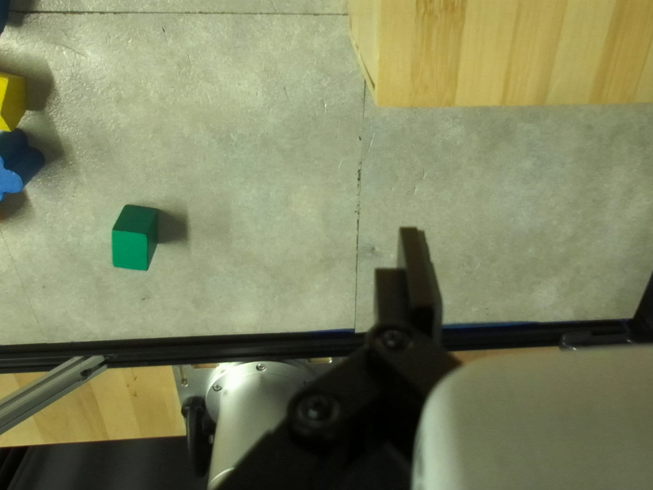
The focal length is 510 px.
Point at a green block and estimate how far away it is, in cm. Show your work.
Pixel: (136, 222)
Edge pixels: (130, 268), (138, 206)
Size in the image = √((138 − 130)² + (268 − 206)²) = 63 px
Actual size ≈ 5.3 cm
Depth = focal length × actual size / size in the image = 510 × 5.3 / 63 = 42.9 cm
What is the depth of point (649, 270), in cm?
52.3
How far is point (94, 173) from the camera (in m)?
0.41
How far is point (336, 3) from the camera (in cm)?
36.2
